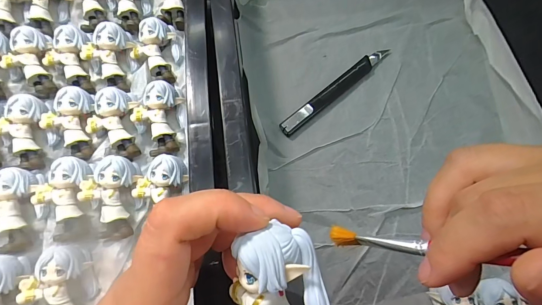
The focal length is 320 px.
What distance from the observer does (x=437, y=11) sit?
1.140ft

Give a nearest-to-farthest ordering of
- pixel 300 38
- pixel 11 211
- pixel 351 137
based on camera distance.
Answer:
pixel 11 211
pixel 351 137
pixel 300 38

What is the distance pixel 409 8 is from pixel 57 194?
1.252 ft

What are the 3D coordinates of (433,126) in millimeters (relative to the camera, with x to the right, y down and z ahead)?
(159, -26, 306)

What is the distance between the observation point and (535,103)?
11.28 inches

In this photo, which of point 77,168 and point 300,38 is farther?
point 300,38

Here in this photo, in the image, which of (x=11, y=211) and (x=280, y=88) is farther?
(x=280, y=88)

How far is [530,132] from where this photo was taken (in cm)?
29.8

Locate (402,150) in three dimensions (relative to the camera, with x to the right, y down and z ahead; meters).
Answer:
(0.127, -0.002, 0.301)

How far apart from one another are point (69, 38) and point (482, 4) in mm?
406

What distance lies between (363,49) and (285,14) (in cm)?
9.4

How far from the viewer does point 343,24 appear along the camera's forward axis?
344 millimetres

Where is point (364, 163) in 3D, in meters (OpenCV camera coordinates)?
(0.088, 0.011, 0.297)

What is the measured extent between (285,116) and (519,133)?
9.18 inches

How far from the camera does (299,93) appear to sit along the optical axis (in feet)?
1.054

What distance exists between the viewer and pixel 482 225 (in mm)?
96

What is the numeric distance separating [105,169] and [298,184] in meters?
0.159

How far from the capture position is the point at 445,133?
302mm

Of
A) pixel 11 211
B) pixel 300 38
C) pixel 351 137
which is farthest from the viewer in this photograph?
pixel 300 38

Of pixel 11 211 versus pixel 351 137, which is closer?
pixel 11 211

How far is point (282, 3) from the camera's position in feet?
1.160

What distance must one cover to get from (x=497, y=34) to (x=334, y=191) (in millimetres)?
235

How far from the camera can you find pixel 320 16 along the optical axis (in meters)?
0.347
